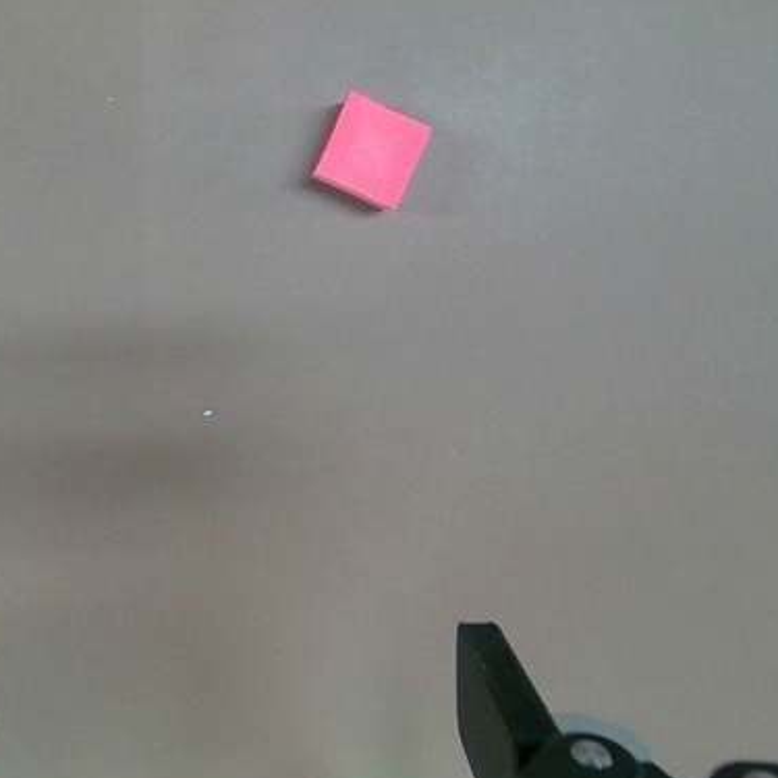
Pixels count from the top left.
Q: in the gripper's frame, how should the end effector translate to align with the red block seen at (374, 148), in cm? 8.2 cm right and 15.0 cm up to line up with the red block seen at (374, 148).
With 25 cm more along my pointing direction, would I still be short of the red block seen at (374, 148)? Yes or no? Yes.
